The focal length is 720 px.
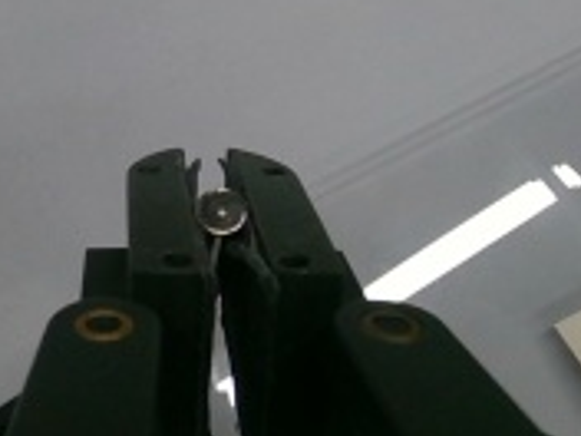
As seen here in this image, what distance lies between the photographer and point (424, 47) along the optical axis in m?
0.181

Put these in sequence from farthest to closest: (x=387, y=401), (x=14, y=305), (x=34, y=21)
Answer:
(x=34, y=21)
(x=14, y=305)
(x=387, y=401)

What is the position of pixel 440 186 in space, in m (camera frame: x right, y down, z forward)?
(0.032, -0.007, 0.170)

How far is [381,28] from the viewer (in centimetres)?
18.0

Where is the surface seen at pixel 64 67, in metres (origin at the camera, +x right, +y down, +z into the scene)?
(-0.052, -0.035, 0.157)

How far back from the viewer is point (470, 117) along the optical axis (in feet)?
0.584

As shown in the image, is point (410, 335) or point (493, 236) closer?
point (410, 335)

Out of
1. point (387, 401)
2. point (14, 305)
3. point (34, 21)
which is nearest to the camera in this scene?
point (387, 401)

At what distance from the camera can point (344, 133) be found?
0.553 ft

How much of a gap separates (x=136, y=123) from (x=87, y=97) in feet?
0.043

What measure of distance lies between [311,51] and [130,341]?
0.118 meters

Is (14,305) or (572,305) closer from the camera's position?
(14,305)

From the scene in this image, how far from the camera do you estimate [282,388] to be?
3.22 inches

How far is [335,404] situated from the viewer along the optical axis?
0.080 m

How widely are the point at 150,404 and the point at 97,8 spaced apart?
0.413 ft

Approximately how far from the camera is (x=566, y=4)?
0.642ft

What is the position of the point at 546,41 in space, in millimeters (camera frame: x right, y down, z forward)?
(61, -44, 190)

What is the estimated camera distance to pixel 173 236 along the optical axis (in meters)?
0.085

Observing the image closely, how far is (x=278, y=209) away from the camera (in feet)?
0.302

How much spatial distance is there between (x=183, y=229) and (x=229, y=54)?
0.298 feet

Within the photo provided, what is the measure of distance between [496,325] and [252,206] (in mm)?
88

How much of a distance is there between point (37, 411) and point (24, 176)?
0.098 m
